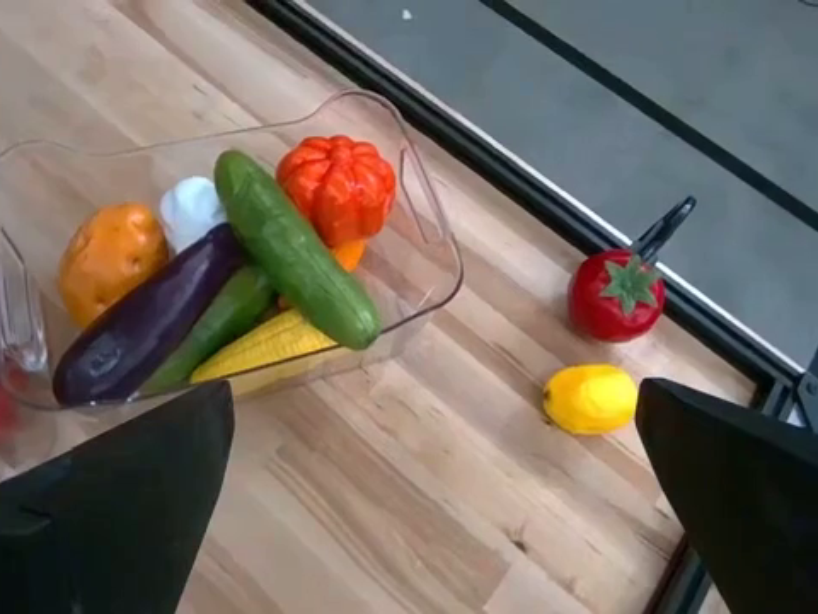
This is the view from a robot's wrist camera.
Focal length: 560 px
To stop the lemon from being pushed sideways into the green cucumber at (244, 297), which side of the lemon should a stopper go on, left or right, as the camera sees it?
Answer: left
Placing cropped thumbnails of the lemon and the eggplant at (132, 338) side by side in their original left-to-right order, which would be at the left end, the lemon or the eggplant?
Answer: the eggplant
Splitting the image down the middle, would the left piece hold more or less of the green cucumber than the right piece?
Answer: more
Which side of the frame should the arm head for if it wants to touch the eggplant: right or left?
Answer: left
